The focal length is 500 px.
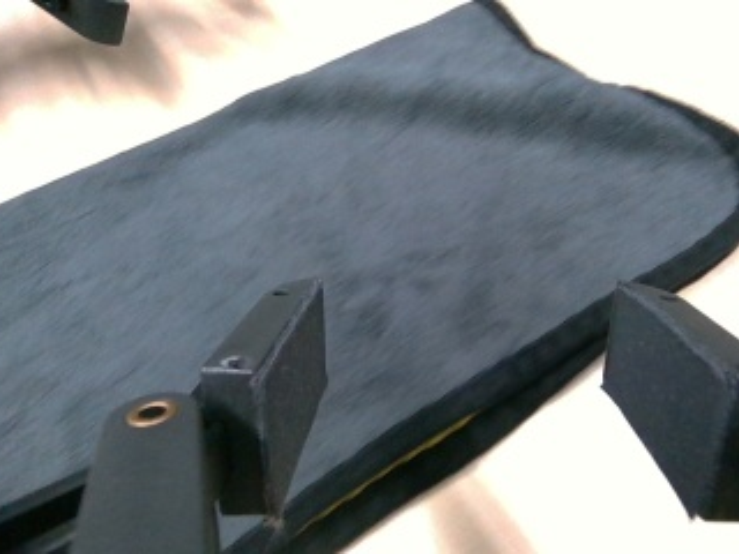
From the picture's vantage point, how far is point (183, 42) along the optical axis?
0.30 metres

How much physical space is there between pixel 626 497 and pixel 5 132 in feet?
1.06

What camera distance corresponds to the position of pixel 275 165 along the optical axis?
225mm

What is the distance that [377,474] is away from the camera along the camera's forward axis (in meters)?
0.14

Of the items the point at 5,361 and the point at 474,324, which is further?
the point at 5,361

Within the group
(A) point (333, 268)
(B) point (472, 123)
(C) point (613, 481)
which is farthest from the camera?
(B) point (472, 123)

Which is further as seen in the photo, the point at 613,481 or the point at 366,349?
the point at 366,349

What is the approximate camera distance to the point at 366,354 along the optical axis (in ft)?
0.55

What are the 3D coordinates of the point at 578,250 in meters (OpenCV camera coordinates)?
(0.076, -0.010, 0.176)

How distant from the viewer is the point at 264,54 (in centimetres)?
28.4

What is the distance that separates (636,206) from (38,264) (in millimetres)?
238

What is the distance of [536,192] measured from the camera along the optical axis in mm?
195

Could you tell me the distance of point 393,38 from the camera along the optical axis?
0.26 meters

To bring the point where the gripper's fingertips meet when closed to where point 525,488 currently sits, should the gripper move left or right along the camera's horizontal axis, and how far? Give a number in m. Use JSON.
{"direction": "right", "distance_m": 0.025}

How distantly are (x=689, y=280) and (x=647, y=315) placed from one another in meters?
0.11

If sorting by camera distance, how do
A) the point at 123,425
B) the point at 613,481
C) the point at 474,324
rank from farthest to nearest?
1. the point at 474,324
2. the point at 613,481
3. the point at 123,425

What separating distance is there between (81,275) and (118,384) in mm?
55

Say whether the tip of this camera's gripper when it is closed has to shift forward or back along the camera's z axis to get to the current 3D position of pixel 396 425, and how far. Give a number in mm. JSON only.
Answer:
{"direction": "forward", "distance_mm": 38}

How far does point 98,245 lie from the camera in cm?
21.4

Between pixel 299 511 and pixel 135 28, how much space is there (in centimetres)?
30.7

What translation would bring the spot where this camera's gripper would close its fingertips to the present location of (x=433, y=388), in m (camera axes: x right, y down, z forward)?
(0.000, 0.028, 0.044)

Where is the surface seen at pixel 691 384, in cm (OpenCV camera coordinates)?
(4.7, 1.6, 6.8)

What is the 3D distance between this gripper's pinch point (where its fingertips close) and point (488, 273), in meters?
0.07

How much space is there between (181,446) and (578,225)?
0.16m

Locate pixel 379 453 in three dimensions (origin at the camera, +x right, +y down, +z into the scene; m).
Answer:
(0.003, 0.050, 0.144)

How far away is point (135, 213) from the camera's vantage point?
0.720ft

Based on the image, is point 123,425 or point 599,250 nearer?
point 123,425
